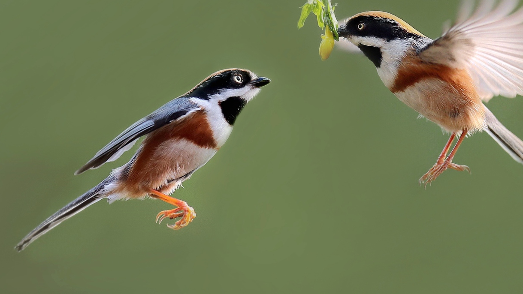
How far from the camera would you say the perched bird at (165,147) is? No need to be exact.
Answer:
about 31 cm
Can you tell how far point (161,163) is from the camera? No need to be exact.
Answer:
about 31 cm
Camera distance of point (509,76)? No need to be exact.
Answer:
about 29 cm
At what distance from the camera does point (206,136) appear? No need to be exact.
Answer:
about 31 cm
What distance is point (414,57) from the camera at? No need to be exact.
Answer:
about 30 cm
